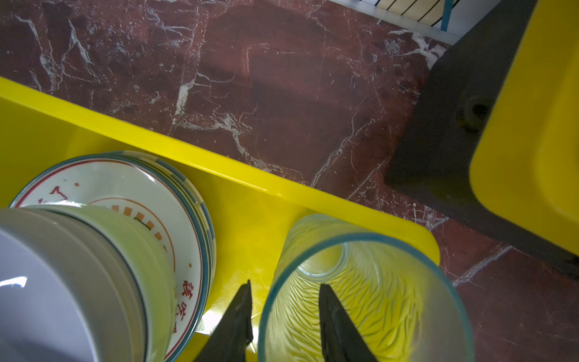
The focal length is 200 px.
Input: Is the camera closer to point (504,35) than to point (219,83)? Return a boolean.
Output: true
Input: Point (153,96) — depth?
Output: about 23.1cm
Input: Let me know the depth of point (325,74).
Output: about 23.4cm
